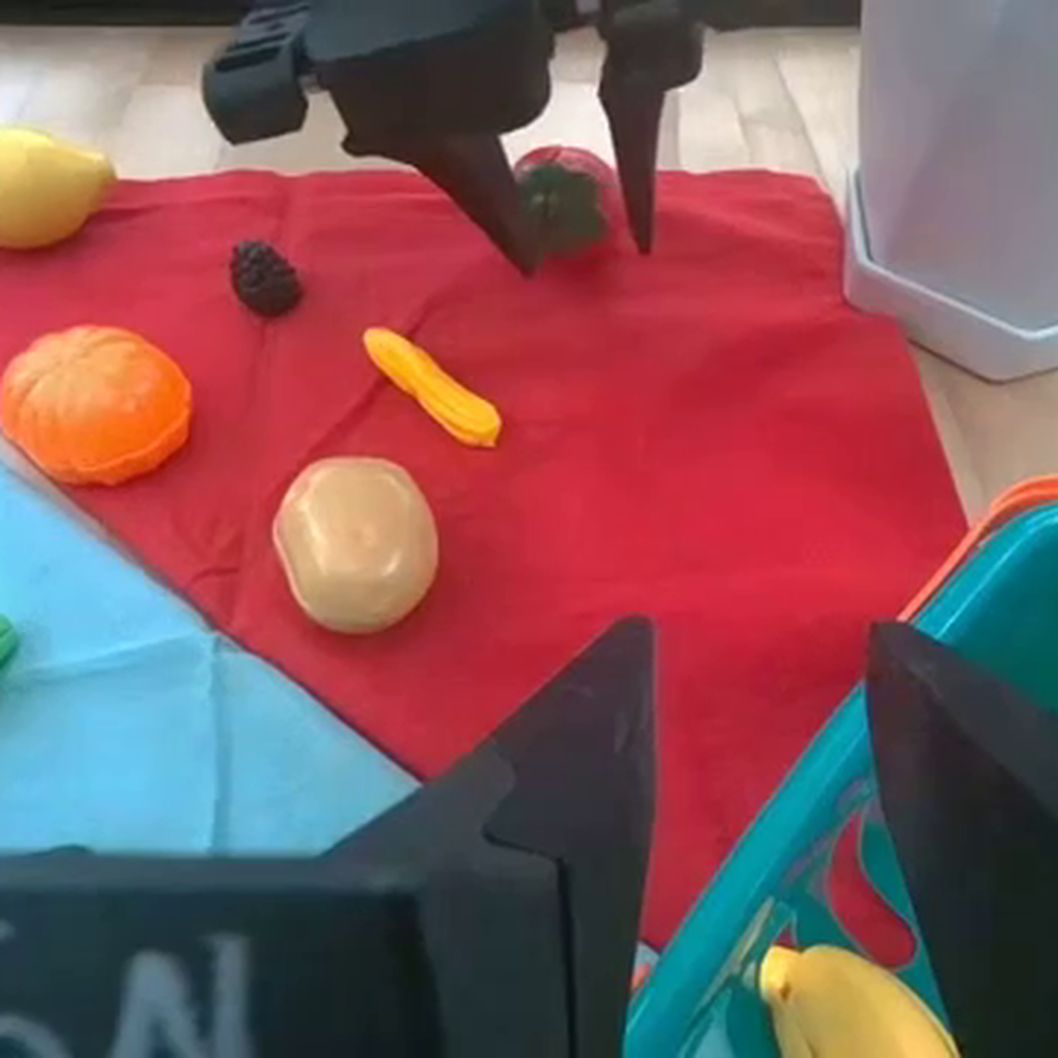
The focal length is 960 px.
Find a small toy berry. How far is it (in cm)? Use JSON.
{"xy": [265, 283], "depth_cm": 34.1}
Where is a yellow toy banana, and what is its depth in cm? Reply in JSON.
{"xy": [847, 1012], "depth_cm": 19.6}
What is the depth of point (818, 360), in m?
0.338
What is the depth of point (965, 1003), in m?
0.079
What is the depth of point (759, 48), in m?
0.497
